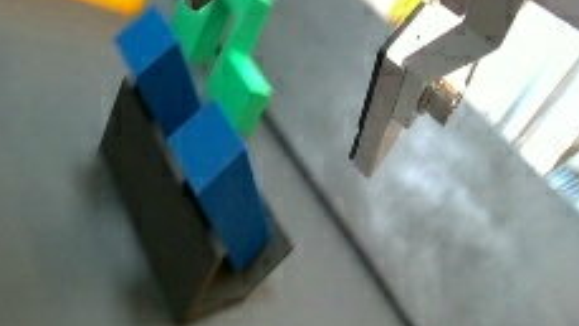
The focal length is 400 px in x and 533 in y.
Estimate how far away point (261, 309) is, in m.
0.276
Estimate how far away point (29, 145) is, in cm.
24.8
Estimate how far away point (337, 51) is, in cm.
50.8
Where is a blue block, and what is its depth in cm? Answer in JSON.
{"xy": [150, 46], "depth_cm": 22.9}
